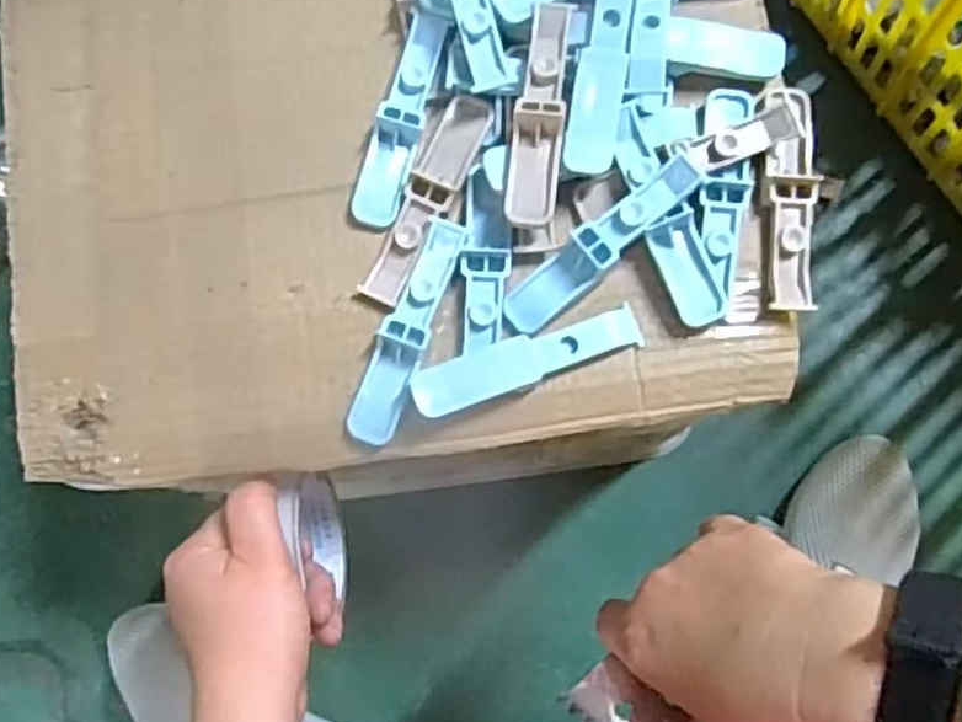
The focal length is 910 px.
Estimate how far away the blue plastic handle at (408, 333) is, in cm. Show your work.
Edges: (448, 220), (362, 446)
Actual size: about 10.4 cm
Size in the image = sqrt((448 - 362)^2 + (446 - 220)^2) = 242 px
Depth = focal length * actual size / size in the image = 910 * 10.4 / 242 = 39.1 cm
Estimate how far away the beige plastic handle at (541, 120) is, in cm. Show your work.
Edges: (552, 3), (524, 236)
Actual size: about 9.9 cm
Size in the image = sqrt((552 - 524)^2 + (236 - 3)^2) = 235 px
Depth = focal length * actual size / size in the image = 910 * 9.9 / 235 = 38.3 cm
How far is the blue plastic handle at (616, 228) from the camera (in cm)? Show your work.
Edges: (507, 324), (700, 145)
Actual size: about 11.1 cm
Size in the image = sqrt((700 - 507)^2 + (324 - 145)^2) = 263 px
Depth = focal length * actual size / size in the image = 910 * 11.1 / 263 = 38.4 cm
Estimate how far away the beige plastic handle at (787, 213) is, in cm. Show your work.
Edges: (788, 86), (795, 314)
Actual size: about 9.9 cm
Size in the image = sqrt((795 - 788)^2 + (314 - 86)^2) = 228 px
Depth = focal length * actual size / size in the image = 910 * 9.9 / 228 = 39.5 cm
